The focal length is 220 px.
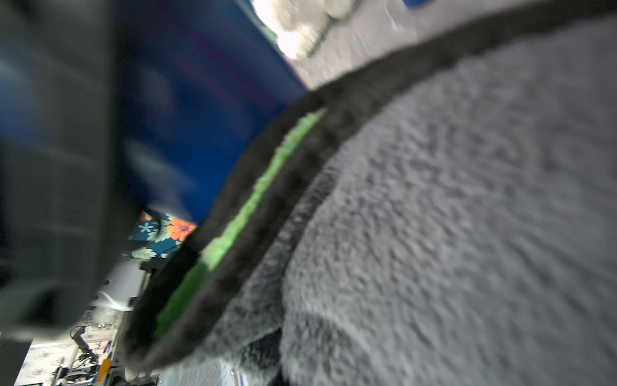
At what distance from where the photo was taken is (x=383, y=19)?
295 mm

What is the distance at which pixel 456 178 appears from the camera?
0.060 m

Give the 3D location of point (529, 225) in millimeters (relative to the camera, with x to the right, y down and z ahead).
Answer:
(53, 9, 55)

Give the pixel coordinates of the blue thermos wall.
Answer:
(200, 100)

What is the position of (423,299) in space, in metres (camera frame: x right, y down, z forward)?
(0.028, 0.028, 0.059)

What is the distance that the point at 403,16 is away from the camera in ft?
0.879

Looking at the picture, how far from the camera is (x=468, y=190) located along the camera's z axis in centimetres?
5.9

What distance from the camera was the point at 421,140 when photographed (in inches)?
2.52

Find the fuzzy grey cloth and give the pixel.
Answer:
(434, 217)

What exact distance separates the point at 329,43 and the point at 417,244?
0.423 metres

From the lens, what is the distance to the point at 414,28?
0.812 feet

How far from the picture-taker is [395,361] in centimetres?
5.9

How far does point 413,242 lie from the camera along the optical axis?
0.201ft

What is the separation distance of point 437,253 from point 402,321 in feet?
0.065
